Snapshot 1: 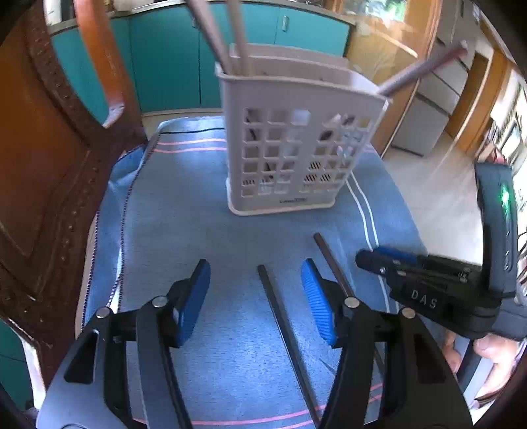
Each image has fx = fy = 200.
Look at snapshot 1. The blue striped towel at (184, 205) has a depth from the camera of 22.3 cm.
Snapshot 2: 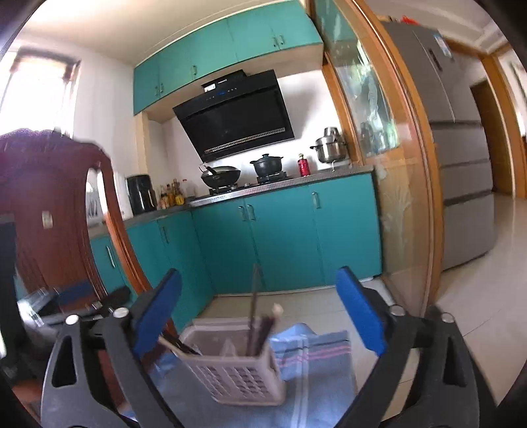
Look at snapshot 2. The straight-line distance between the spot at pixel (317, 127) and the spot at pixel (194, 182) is 126.0 cm.
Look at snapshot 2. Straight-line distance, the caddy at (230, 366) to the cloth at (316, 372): 17.4 cm.
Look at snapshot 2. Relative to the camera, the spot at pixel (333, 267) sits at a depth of 126.8 cm.
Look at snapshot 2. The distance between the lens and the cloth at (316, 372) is 27.6 cm.
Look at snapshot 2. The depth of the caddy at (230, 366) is 21.8 cm.
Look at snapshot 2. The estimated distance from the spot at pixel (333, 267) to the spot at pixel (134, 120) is 209.6 cm.
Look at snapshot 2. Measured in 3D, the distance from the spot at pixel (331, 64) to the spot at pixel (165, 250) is 184.5 cm.
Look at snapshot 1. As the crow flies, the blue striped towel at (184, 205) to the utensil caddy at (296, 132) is 14.6 cm.
